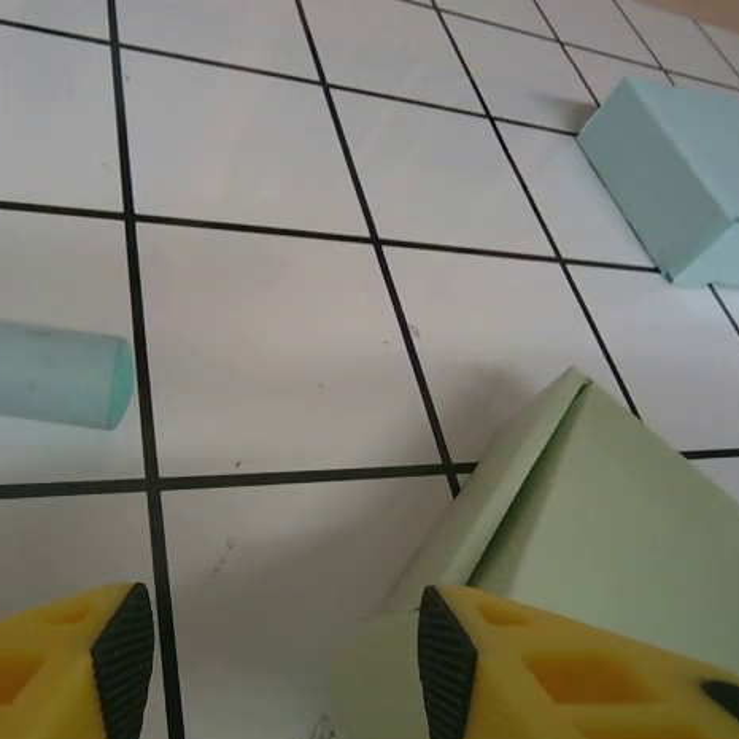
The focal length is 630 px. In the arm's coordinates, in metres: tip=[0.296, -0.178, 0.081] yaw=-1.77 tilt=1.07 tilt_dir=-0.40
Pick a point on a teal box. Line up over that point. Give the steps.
Teal box: at (690, 162)
Spot straight below the gripper: (179, 682)
Gap right in the image ≈ 0.218 m
Gap up in the image ≈ 0.230 m
Image right, in the arm's axes = (cos(yaw), sin(yaw)) = (cos(-1.77), sin(-1.77)) = (-0.198, -0.980)
Image up, in the arm's axes = (-sin(yaw), cos(yaw)) = (0.980, -0.198)
Move = gap right × image right + gap up × image up = 0.218 × (-0.198, -0.980) + 0.230 × (0.980, -0.198) = (0.182, -0.259) m
New position = tip + move = (0.296, -0.178) + (0.182, -0.259) = (0.478, -0.437) m
Length of the move = √(0.182² + (-0.259)²) = 0.317 m
Lined up before moving (within 0.02 m)? 0.317 ≥ 0.02, so no
